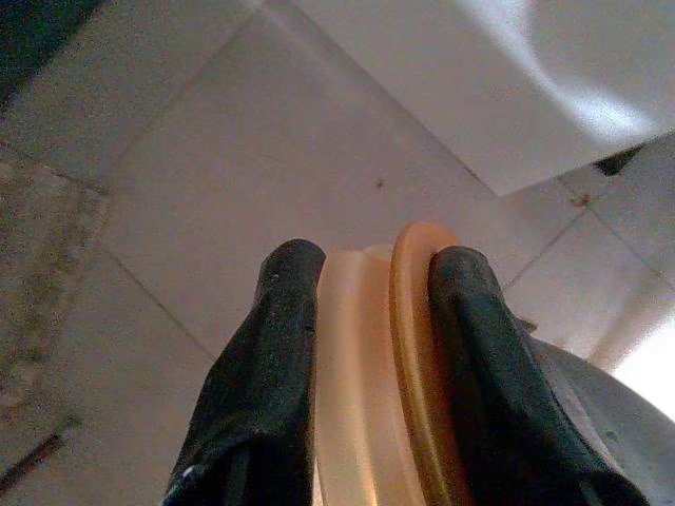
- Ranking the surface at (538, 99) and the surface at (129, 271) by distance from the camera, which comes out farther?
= surface at (129, 271)
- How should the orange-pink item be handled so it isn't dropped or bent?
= Grip it firmly but gently on both sides.
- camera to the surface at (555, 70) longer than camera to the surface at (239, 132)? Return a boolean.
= false
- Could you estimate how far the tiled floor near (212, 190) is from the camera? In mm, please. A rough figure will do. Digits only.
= 702
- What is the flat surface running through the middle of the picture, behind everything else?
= It is a floor of pale tiles.
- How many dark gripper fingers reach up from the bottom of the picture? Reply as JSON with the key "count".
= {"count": 2}
